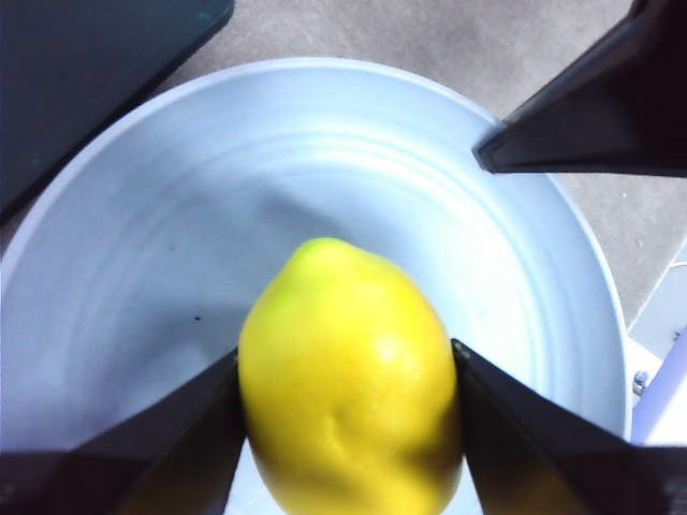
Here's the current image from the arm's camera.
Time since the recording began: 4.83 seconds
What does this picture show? A dark gripper holds a yellow lemon-like fruit over a pale round plate on a grey surface.
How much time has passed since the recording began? 4.83 seconds have passed since the recording began.
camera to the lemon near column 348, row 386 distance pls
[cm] 9.8 cm
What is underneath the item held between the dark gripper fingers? A pale, round plate is underneath it.
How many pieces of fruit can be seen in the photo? Just one
